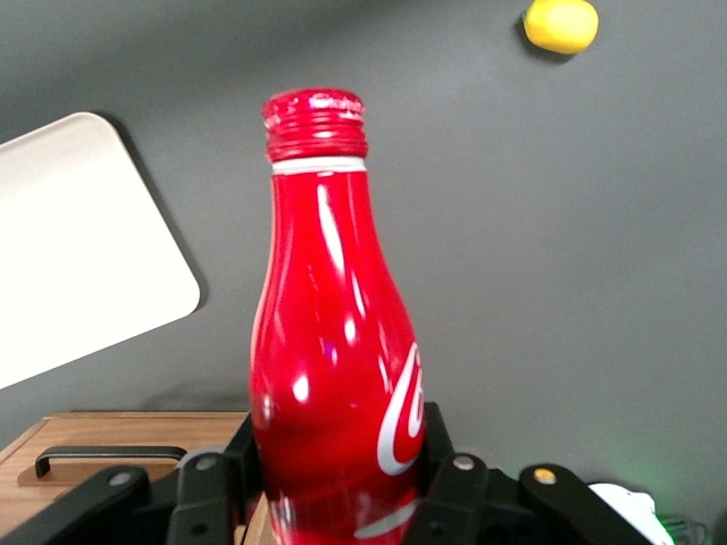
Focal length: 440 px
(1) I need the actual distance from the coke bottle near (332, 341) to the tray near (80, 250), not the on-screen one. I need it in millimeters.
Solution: Close to 554 mm.
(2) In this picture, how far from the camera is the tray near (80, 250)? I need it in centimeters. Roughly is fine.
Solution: 54 cm from the camera.
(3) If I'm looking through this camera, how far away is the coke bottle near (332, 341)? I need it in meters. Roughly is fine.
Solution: The coke bottle near (332, 341) sits about 0.11 m away.
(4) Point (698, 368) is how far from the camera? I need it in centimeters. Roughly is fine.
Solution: 62 cm, roughly.
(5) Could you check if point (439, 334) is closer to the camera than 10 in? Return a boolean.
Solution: false
